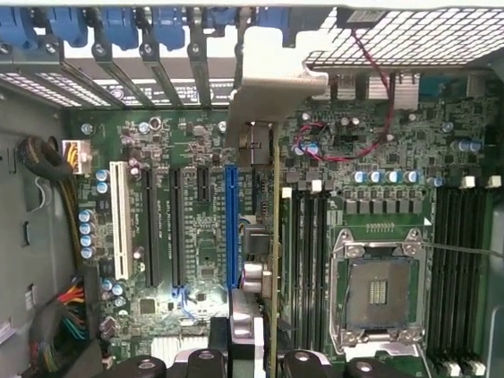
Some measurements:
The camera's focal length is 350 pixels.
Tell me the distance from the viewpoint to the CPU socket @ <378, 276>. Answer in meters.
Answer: around 0.277 meters
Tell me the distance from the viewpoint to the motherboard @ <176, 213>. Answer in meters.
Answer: around 0.266 meters
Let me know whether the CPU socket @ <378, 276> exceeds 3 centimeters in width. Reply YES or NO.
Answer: YES
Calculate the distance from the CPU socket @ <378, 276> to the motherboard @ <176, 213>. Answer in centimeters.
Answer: around 16.5 centimeters
